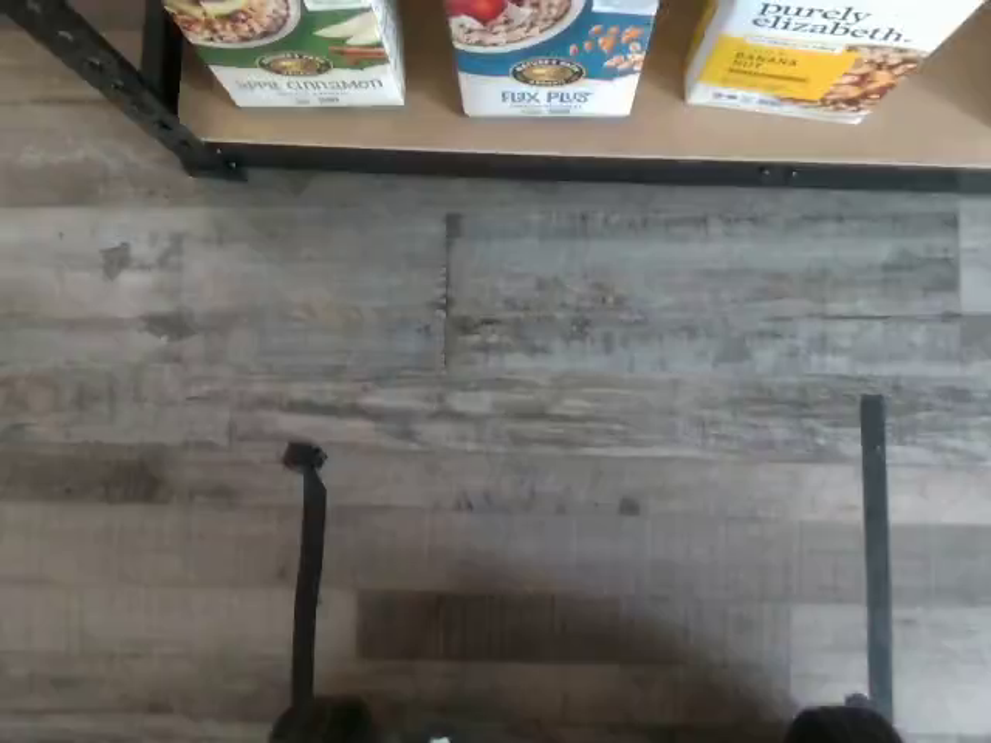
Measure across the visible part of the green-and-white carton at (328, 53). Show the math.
True span ≈ 13.2 cm
Opposite edges: (198, 53), (400, 53)
Span in the image = 400 − 198 = 202 px
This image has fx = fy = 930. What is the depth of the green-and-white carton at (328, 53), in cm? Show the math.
Depth = focal length × true span ÷ span in the image = 930 × 13.2 ÷ 202 = 60.8 cm
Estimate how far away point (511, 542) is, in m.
0.771
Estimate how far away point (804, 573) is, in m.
0.761
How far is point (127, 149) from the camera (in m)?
0.803
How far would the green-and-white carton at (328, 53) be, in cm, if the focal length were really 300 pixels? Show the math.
Depth = focal length × true span ÷ span in the image = 300 × 13.2 ÷ 202 = 19.6 cm
